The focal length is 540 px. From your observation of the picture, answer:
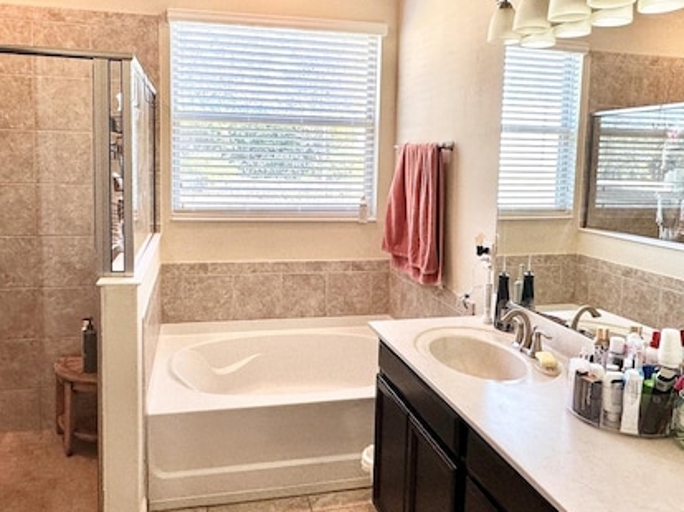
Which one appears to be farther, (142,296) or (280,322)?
(280,322)

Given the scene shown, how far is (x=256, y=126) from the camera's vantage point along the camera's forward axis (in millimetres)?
3081

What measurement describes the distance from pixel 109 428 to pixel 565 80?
2093 millimetres

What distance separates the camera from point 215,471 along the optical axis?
242 cm

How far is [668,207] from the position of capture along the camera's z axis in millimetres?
1510

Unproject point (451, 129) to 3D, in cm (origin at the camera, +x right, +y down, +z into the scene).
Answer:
(53, -61, 255)

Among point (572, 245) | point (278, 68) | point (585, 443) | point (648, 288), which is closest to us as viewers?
point (585, 443)

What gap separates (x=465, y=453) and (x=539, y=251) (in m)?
0.84

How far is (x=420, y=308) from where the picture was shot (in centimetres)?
299

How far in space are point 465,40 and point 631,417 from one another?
5.68 ft

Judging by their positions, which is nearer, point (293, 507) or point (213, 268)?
point (293, 507)

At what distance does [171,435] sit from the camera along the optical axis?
2.35 m

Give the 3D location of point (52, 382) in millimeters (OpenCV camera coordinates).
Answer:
(-1343, 575, 2513)

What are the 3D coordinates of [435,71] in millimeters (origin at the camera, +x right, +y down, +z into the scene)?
(478, -952, 2700)

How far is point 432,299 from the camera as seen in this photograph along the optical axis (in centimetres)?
285

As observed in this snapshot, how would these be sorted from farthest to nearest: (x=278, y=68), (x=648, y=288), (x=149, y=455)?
(x=278, y=68), (x=149, y=455), (x=648, y=288)

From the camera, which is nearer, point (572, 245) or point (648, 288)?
point (648, 288)

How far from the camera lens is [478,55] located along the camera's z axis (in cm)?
229

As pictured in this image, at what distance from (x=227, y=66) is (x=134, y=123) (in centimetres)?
105

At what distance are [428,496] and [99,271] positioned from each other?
140 centimetres

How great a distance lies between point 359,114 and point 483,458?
2268 mm

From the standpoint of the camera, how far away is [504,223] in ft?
7.12

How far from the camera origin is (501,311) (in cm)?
214
